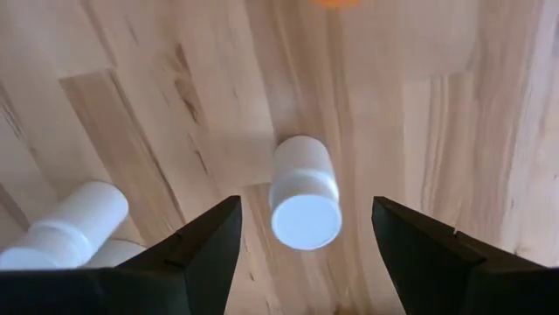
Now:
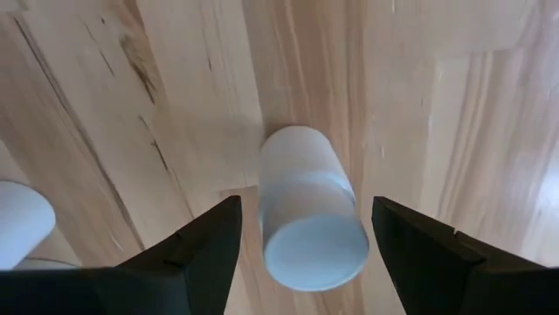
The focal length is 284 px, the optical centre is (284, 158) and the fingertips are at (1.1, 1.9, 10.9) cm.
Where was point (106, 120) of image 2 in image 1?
[164, 136]
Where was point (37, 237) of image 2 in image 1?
[116, 222]
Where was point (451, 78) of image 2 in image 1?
[417, 95]
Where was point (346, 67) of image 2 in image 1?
[334, 91]
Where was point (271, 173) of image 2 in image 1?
[278, 169]
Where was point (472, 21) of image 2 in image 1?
[428, 53]
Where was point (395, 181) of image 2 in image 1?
[381, 178]
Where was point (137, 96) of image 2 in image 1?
[185, 119]
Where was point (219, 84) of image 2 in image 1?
[242, 108]
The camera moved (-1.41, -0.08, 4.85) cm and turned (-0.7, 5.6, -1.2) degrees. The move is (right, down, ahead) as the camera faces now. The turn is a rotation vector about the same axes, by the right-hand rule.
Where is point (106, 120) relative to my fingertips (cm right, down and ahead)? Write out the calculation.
Same point in image 1: (164, 136)
Lens distortion: small
With the camera's turn undone = (164, 136) rotated by (0.7, -5.6, 1.2) degrees = (130, 128)
Shift in x = 130 - 106 = 24 px
Pixels from centre = 130 - 284 = -154 px
Depth = (focal length * move right - pixels from centre * move ahead) / shift = (284 * (-1.41) - (-154) * 4.85) / 24 = (-400.44 - (-746.9)) / 24 = 346.46 / 24 = 14.4 cm
Right of the camera = (x - centre x) * depth / focal length = (106 - 284) * 14.4 / 284 = -9.0 cm
Down from the camera = (y - centre y) * depth / focal length = (120 - 158) * 14.4 / 284 = -1.9 cm
From the fingertips = (right, down, depth) - fingertips = (-9.0, -1.9, 14.4) - (1.1, 1.9, 10.9) = (-10.1, -3.8, 3.5) cm
Would the fingertips close on that exact spot? no
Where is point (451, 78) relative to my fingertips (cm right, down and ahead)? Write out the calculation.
Same point in image 1: (417, 95)
Lens distortion: small
With the camera's turn undone = (417, 95) rotated by (0.7, -5.6, 1.2) degrees = (386, 96)
Shift in x = 386 - 451 = -65 px
Pixels from centre = 386 - 284 = 102 px
Depth = (focal length * move right - pixels from centre * move ahead) / shift = (284 * (-1.41) - 102 * 4.85) / (-65) = (-400.44 - 494.7) / (-65) = -895.14 / (-65) = 13.8 cm
Right of the camera = (x - centre x) * depth / focal length = (451 - 284) * 13.8 / 284 = 8.1 cm
Down from the camera = (y - centre y) * depth / focal length = (78 - 158) * 13.8 / 284 = -3.9 cm
From the fingertips = (right, down, depth) - fingertips = (8.1, -3.9, 13.8) - (1.1, 1.9, 10.9) = (7.0, -5.8, 2.9) cm
Would the fingertips close on that exact spot? no
